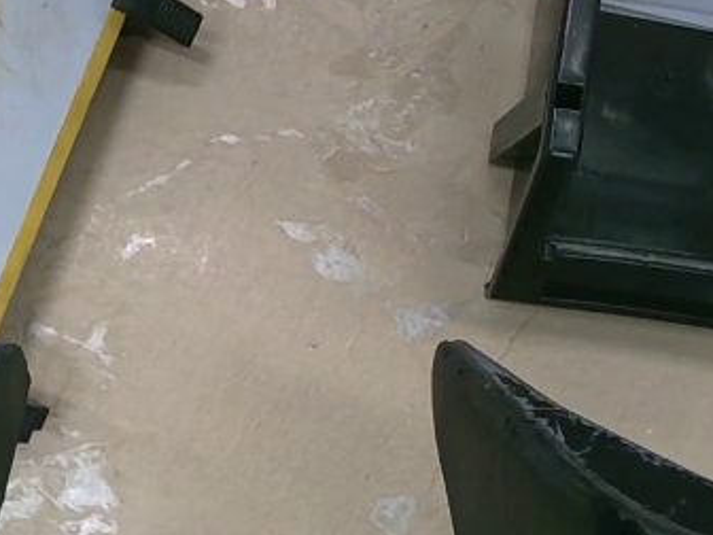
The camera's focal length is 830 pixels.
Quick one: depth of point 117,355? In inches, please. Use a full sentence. From the lens, point 117,355 is about 11.7 in away.
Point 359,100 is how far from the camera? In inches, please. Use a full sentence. Along the camera's viewing axis, point 359,100 is 12.0 in out.
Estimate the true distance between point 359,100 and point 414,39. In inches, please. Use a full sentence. Point 359,100 and point 414,39 sit about 1.2 in from each other.
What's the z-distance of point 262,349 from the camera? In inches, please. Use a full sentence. Relative to the camera, point 262,349 sits at a depth of 11.8 in.
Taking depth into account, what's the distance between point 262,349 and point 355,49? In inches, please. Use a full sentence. The real-world distance between point 262,349 and point 355,49 is approximately 4.6 in.
